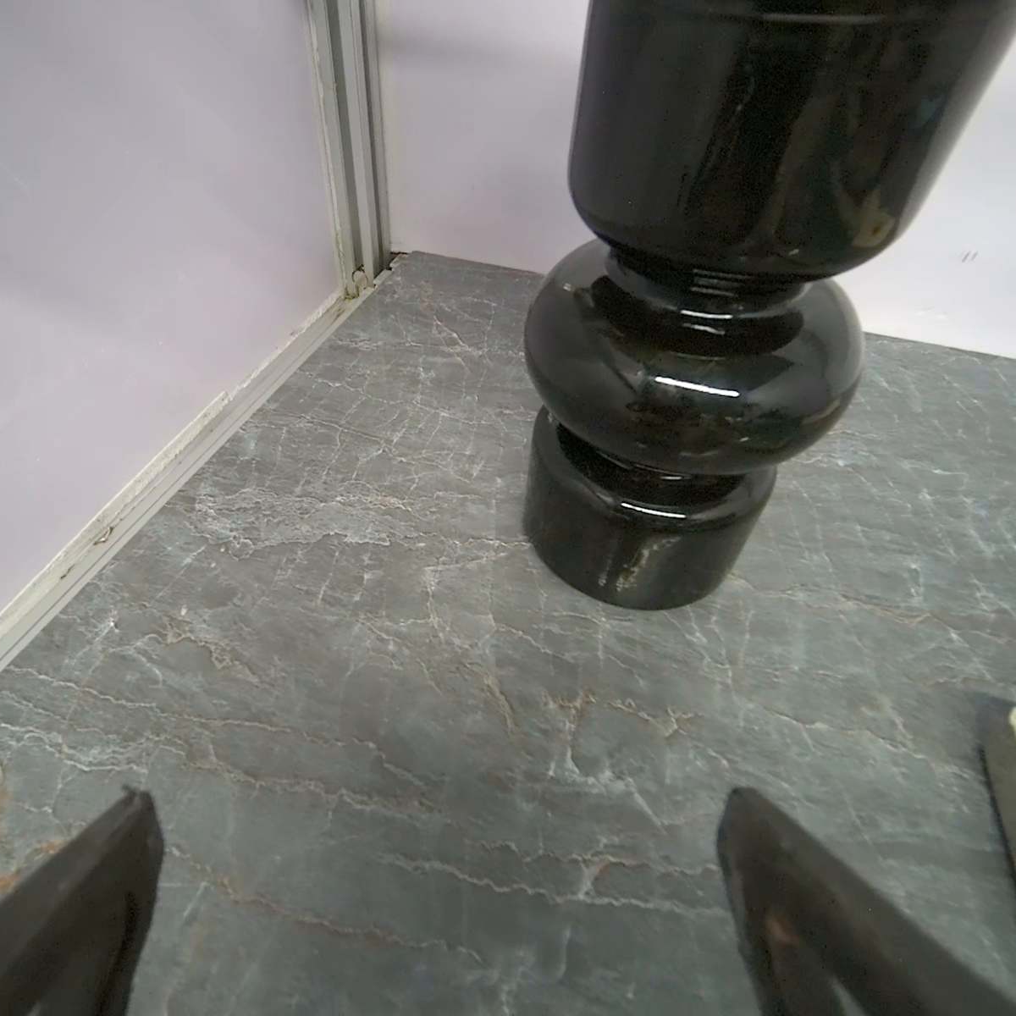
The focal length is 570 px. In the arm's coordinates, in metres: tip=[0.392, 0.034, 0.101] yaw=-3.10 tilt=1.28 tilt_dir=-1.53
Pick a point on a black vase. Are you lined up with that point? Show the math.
Black vase: pixel (767, 124)
Going straight down, the gripper lands at: (428, 947)
Offset right in the picture ~ 0.069 m
Offset up in the picture ~ 0.098 m
Picture right, in the arm's axes = (cos(yaw), sin(yaw)) = (cos(-3.10), sin(-3.10)) = (-0.999, -0.042)
Picture up, in the arm's axes = (-sin(yaw), cos(yaw)) = (0.042, -0.999)
Move = offset right * picture right + offset up * picture up = 0.069 * (-0.999, -0.042) + 0.098 * (0.042, -0.999) = (-0.065, -0.101) m
New position = tip + move = (0.392, 0.034) + (-0.065, -0.101) = (0.327, -0.067) m
Distance to move = sqrt((-0.065)**2 + (-0.101)**2) = 0.120 m
Lined up (within 0.02 m)? 0.120 >= 0.02, so no
